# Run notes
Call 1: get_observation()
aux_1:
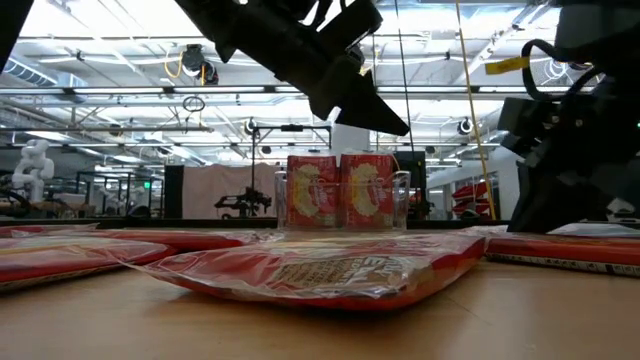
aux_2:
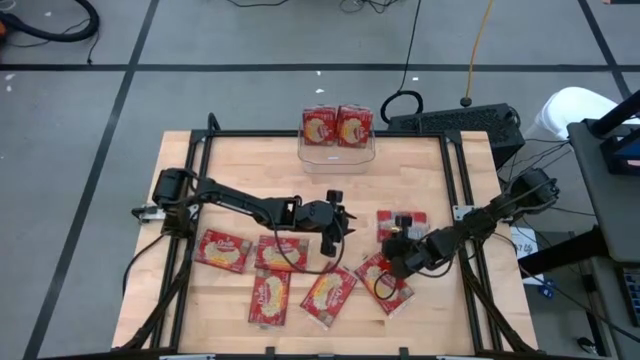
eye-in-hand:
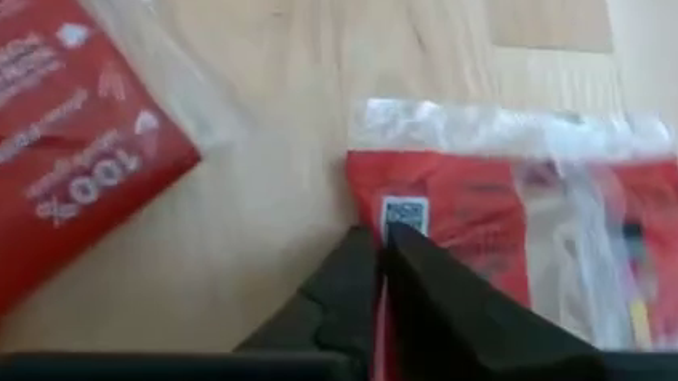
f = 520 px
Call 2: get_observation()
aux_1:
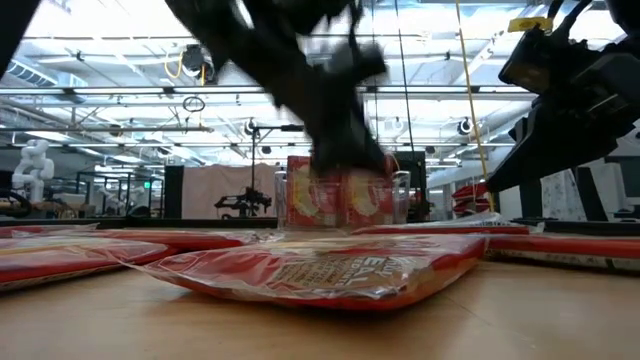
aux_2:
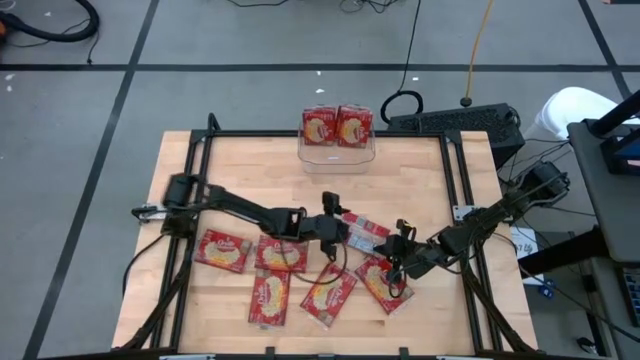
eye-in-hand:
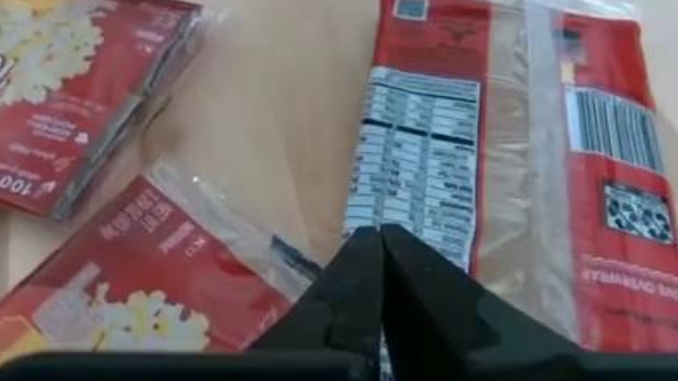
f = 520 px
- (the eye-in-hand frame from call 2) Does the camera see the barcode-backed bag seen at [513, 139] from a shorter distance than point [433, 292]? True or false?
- False
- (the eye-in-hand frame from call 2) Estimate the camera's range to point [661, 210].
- 16.1 cm
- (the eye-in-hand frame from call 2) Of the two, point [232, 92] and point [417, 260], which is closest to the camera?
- Point [417, 260]
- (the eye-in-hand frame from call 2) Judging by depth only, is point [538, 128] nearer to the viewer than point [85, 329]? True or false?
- False
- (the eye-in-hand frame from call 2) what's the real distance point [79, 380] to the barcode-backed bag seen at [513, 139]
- 15.5 cm
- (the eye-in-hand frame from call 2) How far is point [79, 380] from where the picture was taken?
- 3.5 cm
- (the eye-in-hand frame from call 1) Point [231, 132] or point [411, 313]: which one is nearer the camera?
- Point [411, 313]
